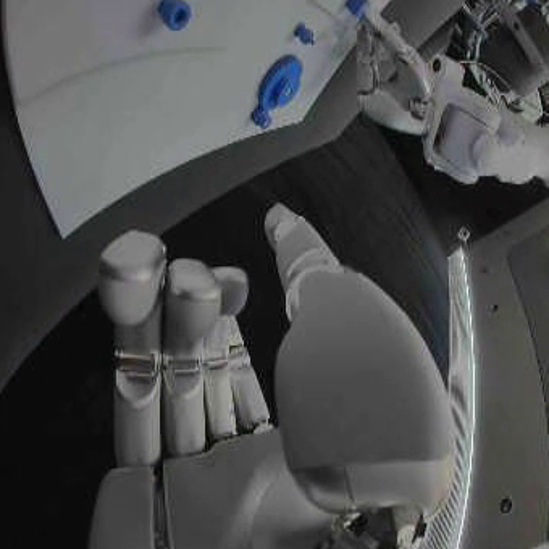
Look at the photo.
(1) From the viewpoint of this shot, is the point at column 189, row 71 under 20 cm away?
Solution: yes
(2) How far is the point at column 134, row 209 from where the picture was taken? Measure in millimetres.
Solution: Maybe 223 mm.
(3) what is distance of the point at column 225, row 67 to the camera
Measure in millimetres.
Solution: About 156 mm from the camera.
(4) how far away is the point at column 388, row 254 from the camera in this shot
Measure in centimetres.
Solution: Depth: 145 cm.
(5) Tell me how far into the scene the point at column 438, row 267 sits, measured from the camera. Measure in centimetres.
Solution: Roughly 226 cm.
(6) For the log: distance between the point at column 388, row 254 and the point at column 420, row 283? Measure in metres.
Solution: I get 0.63 m.
